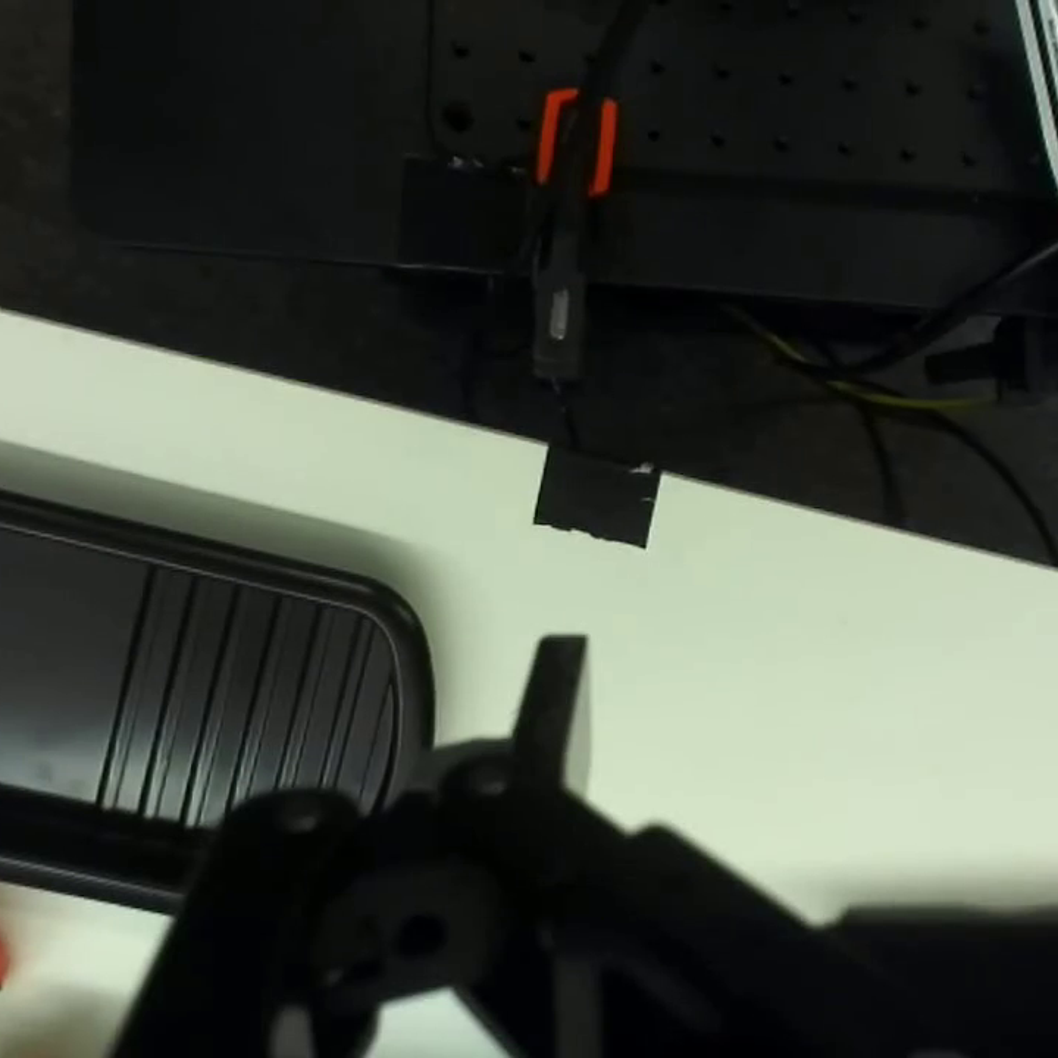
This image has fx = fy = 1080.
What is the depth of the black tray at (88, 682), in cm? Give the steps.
Actual size ~ 15.8 cm
Edge pixels: (50, 890), (138, 524)
Apparent size = sqrt((138 - 50)**2 + (890 - 524)**2) = 376 px
Depth = focal length * actual size / apparent size = 1080 * 15.8 / 376 = 45.4 cm
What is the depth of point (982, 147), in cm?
45.1
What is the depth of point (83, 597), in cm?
46.4
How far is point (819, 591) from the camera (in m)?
0.480
